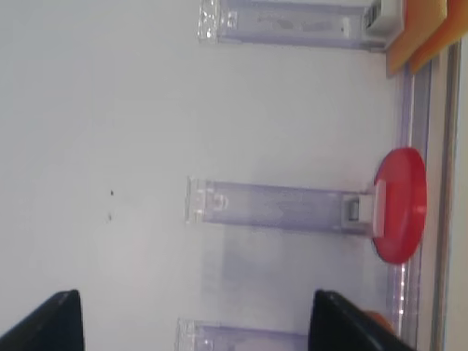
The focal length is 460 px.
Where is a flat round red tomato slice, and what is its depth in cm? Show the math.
Pixel: (400, 205)
Edge pixels: (399, 264), (401, 148)
Apparent size = sqrt((401 - 399)^2 + (264 - 148)^2) = 116 px
Physical size ≈ 7.9 cm
Depth = focal length * physical size / apparent size = 460 * 7.9 / 116 = 31.3 cm
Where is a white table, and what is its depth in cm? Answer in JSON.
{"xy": [34, 141], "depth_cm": 38.5}
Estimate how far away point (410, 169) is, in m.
0.294
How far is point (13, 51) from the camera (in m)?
0.391
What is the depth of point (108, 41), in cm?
38.8
